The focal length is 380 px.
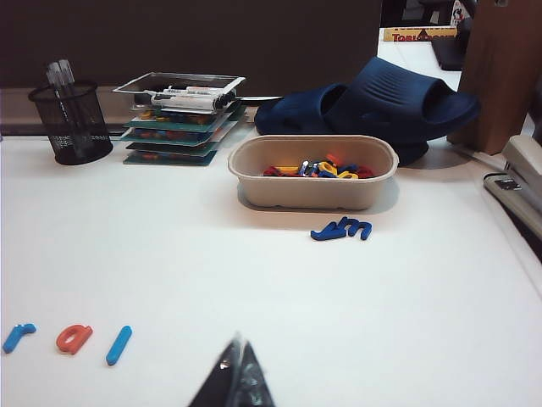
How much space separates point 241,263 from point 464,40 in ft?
2.95

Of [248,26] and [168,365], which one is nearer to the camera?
[168,365]

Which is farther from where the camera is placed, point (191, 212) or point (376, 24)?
point (376, 24)

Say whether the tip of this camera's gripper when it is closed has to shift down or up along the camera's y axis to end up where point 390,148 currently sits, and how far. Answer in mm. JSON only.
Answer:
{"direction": "up", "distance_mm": 99}

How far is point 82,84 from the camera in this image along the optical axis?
0.59 metres

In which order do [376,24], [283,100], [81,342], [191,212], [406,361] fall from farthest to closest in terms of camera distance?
[376,24], [283,100], [191,212], [81,342], [406,361]

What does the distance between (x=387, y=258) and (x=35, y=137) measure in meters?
0.62

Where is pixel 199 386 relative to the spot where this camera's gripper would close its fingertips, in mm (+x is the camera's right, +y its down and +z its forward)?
(-44, 91, 174)

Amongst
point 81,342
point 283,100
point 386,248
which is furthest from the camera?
point 283,100

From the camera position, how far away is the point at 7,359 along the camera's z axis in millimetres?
296

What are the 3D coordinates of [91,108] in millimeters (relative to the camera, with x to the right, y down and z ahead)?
(-268, -137, 563)

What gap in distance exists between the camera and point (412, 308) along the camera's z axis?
0.32m

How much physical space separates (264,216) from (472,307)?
0.22m

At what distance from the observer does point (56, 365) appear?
0.948 ft

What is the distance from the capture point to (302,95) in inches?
23.09

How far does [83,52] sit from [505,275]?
740mm

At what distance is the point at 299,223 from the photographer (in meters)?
0.42

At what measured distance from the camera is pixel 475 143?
0.53 metres

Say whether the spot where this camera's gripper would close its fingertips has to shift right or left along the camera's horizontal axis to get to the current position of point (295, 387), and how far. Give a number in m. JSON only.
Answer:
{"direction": "right", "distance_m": 0.023}

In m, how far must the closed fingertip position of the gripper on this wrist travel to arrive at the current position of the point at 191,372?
0.21

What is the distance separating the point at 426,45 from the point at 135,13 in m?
0.78

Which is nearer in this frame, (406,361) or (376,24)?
(406,361)

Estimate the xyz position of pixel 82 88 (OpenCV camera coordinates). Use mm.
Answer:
(-294, -173, 589)

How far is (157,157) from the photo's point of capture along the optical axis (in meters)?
0.57

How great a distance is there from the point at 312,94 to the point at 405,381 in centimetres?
41.8

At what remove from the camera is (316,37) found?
2.181 feet

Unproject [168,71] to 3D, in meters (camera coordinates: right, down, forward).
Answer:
(-0.199, -0.241, 0.714)
